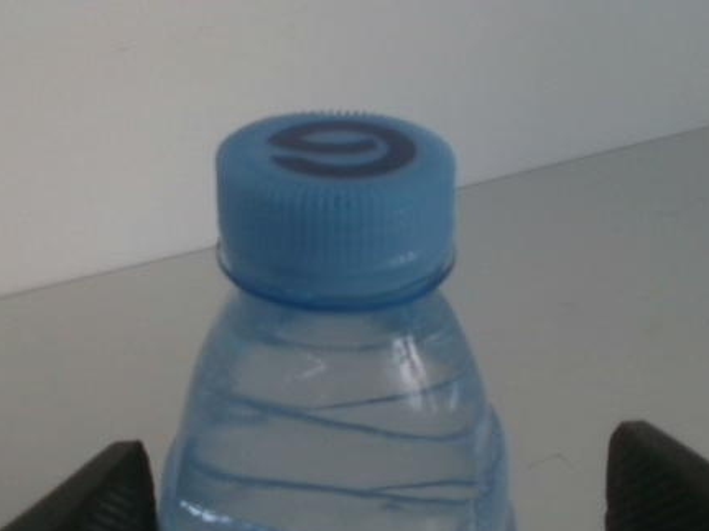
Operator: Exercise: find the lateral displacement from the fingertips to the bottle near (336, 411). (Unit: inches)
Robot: For the bottle near (336, 411): 0.5 inches left.
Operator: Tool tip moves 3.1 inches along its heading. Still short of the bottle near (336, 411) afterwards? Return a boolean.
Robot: true
